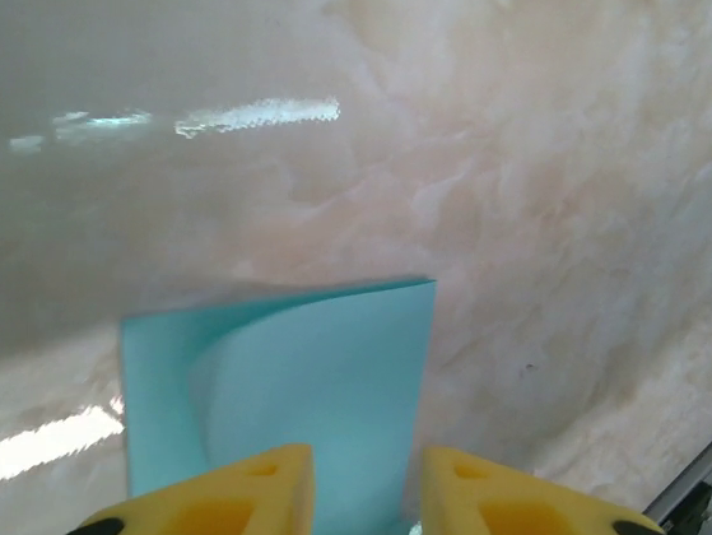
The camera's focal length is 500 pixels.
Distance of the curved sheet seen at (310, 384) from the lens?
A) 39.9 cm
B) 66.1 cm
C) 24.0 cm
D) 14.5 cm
D

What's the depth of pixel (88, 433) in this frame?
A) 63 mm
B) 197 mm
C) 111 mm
C

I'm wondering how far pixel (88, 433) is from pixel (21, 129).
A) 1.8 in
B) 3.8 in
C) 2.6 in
C

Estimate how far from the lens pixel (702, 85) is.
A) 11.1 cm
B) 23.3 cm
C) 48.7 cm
B

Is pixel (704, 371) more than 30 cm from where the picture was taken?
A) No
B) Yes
B

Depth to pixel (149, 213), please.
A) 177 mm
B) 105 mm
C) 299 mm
B

